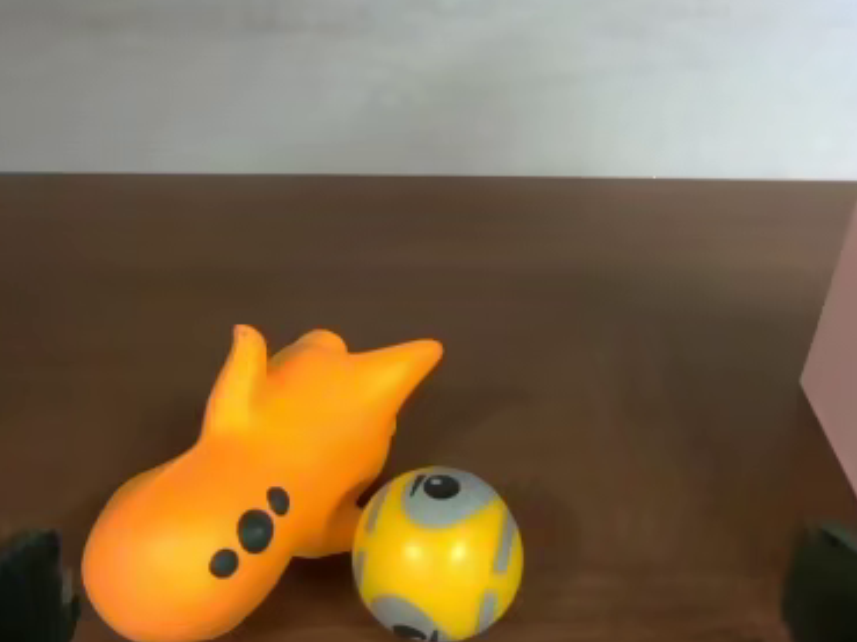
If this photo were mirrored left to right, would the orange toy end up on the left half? no
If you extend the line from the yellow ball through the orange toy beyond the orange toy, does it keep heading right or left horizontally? left
